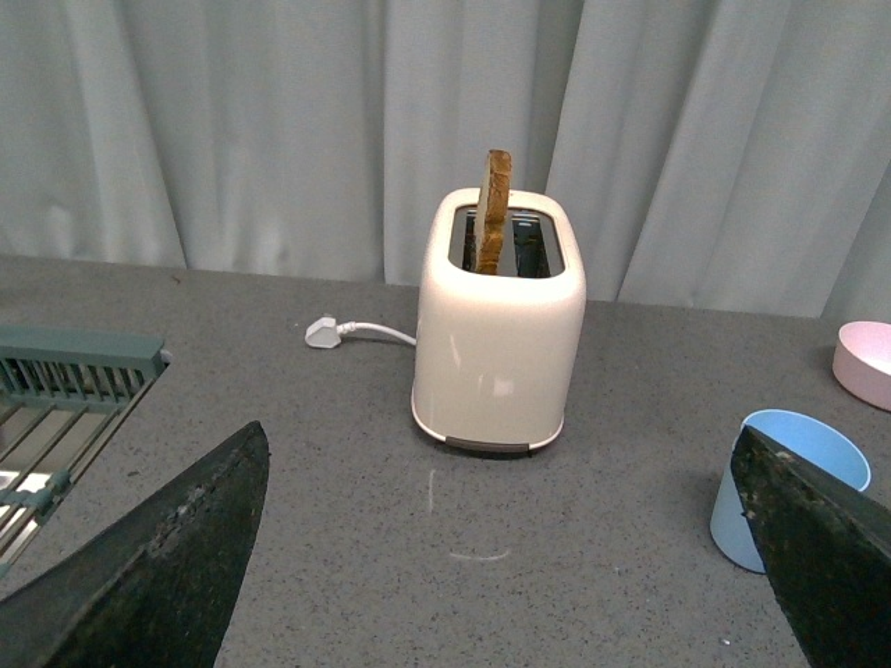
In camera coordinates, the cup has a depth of 40.1 centimetres.
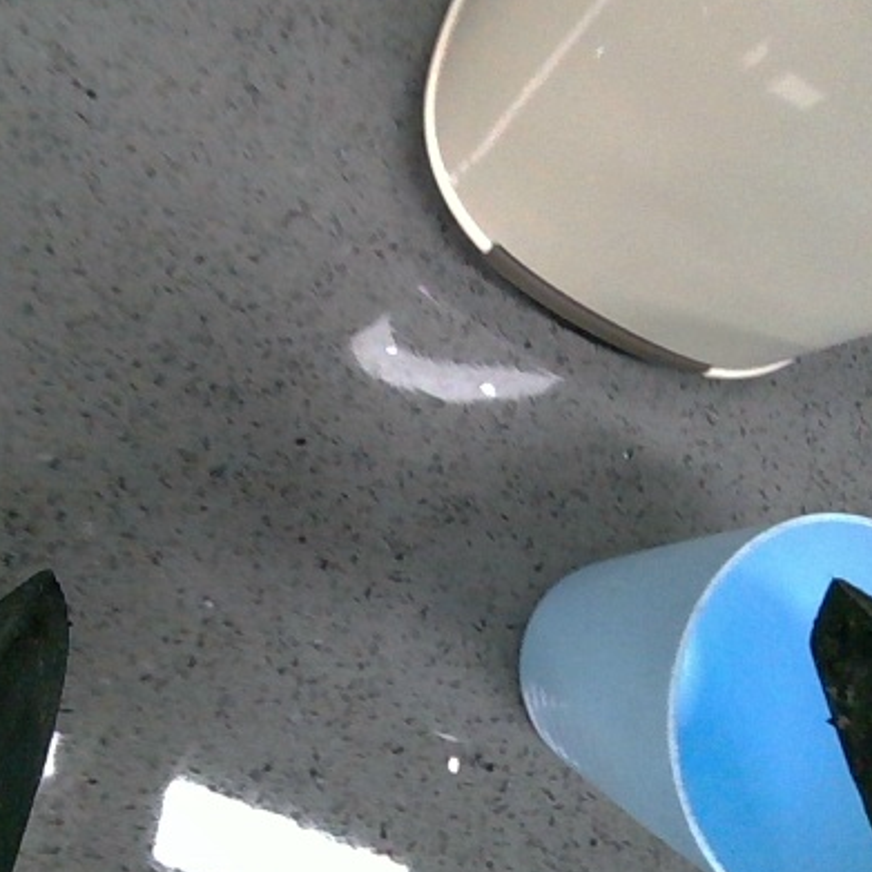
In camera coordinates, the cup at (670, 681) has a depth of 16.3 centimetres.
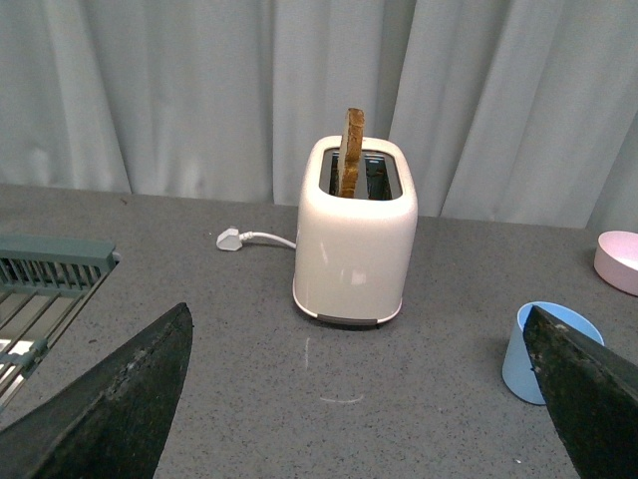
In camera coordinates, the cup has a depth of 40.0 centimetres.
